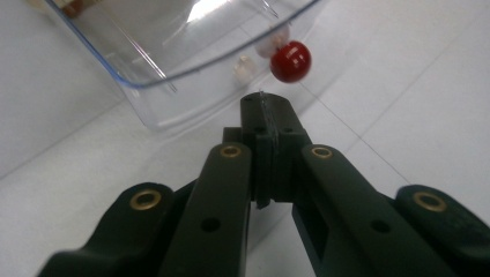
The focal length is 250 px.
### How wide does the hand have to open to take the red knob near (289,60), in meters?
~0.017 m

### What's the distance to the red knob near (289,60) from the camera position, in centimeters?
~10.0 cm

